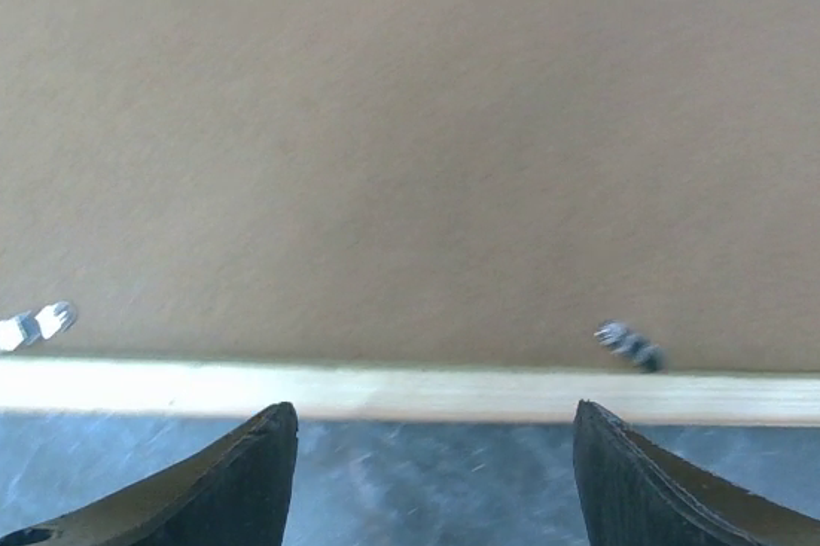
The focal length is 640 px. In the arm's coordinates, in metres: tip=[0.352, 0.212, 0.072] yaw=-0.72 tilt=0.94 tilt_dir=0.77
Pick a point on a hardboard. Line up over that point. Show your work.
Hardboard: pixel (356, 171)
Spot straight below the gripper: (418, 404)
Offset right in the picture ~ -0.019 m
Offset up in the picture ~ 0.074 m
Picture right, in the arm's axes = (cos(yaw), sin(yaw)) = (cos(-0.72), sin(-0.72)) = (0.752, -0.659)
Picture up, in the arm's axes = (-sin(yaw), cos(yaw)) = (0.659, 0.752)
Move = offset right * picture right + offset up * picture up = -0.019 * (0.752, -0.659) + 0.074 * (0.659, 0.752) = (0.034, 0.068) m
Goal = tip + move = (0.352, 0.212) + (0.034, 0.068) = (0.386, 0.280) m
Length of the move = sqrt(0.034**2 + 0.068**2) = 0.076 m
Lined up already (within 0.02 m)? 0.076 >= 0.02, so no
